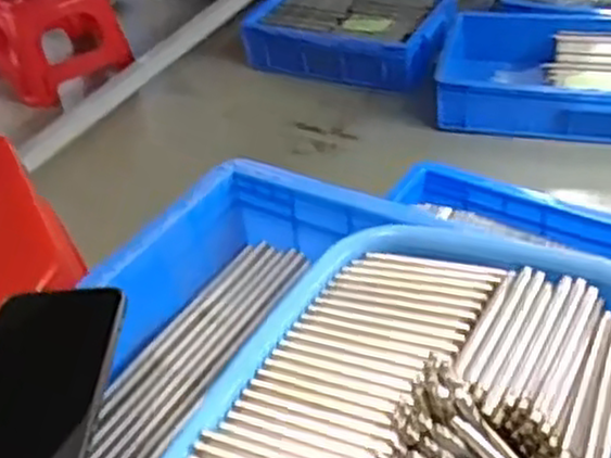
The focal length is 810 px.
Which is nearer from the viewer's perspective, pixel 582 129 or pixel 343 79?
pixel 582 129

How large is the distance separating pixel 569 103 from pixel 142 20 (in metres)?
1.29

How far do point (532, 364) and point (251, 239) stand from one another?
25.8 cm

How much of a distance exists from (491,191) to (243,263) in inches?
15.08

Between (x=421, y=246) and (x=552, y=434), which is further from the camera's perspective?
(x=421, y=246)

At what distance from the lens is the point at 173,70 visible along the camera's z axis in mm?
1771

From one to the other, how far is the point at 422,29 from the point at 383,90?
148 millimetres

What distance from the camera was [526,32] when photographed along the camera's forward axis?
159.9 centimetres

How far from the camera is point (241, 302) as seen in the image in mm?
571

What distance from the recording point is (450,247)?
0.49 meters

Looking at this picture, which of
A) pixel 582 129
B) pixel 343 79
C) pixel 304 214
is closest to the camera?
pixel 304 214

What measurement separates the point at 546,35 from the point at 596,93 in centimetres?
27.1

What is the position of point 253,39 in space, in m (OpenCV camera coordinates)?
(-0.112, -0.408, 1.742)

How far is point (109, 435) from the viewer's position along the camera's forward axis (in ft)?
1.63

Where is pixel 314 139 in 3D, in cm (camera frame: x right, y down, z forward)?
(1.6, -16.8, 151.7)

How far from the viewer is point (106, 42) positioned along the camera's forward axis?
1.81 m

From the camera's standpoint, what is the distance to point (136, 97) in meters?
1.72

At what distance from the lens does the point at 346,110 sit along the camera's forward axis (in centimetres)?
166.8

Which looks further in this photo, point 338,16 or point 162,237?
point 338,16

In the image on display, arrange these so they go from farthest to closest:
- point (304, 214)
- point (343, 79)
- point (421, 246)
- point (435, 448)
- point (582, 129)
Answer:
1. point (343, 79)
2. point (582, 129)
3. point (304, 214)
4. point (421, 246)
5. point (435, 448)

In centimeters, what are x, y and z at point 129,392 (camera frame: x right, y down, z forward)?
(-11.2, 10.4, 51.8)

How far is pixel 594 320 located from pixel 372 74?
1.27 metres

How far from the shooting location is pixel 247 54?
175.8cm
